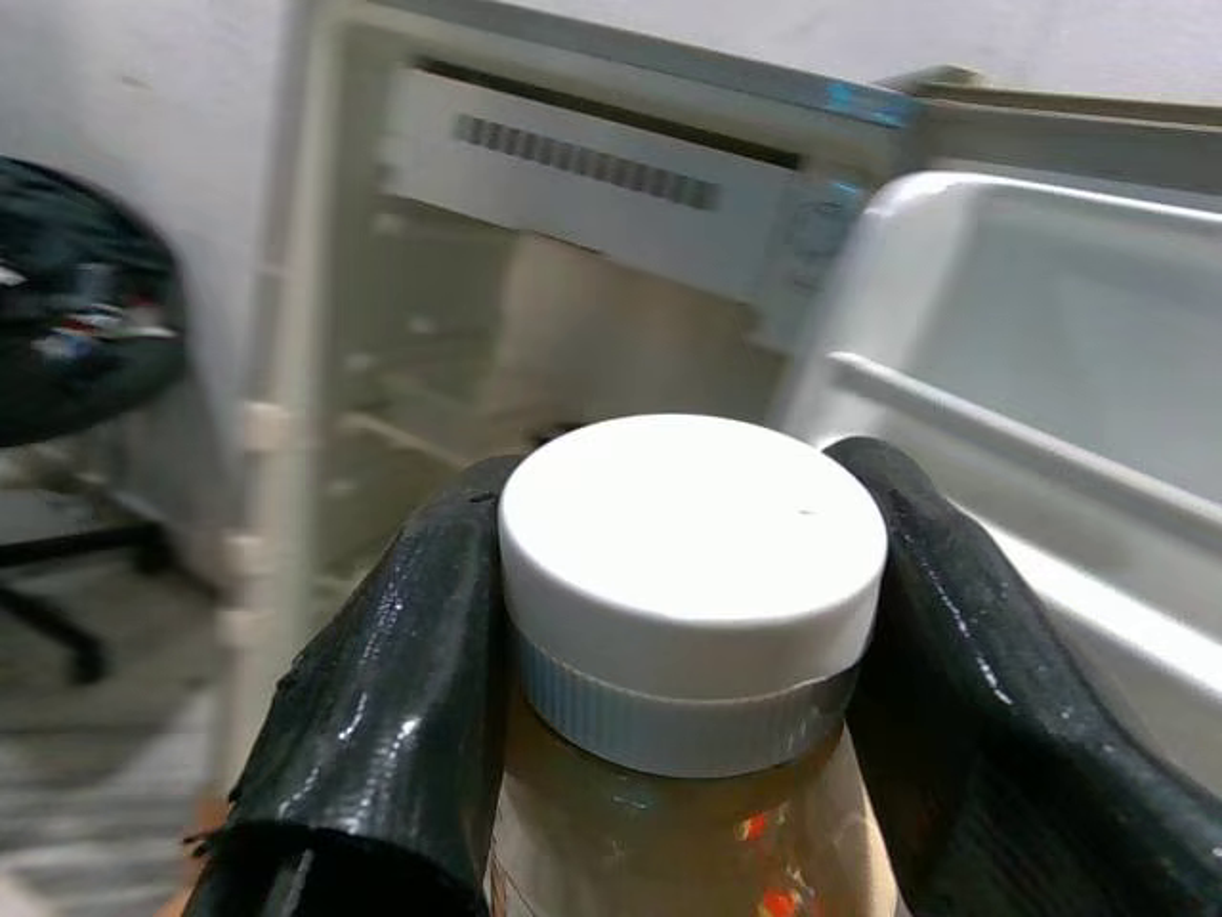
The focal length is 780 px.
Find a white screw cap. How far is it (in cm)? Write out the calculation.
Position in the image: (694, 558)
Edge pixels: (506, 596), (875, 596)
Size in the image = 875 − 506 = 369 px
Real size ≈ 3.1 cm
Depth = focal length × real size ÷ size in the image = 780 × 3.1 ÷ 369 = 6.6 cm
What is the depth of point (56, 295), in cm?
102.0
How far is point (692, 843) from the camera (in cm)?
7.3
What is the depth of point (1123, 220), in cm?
28.7
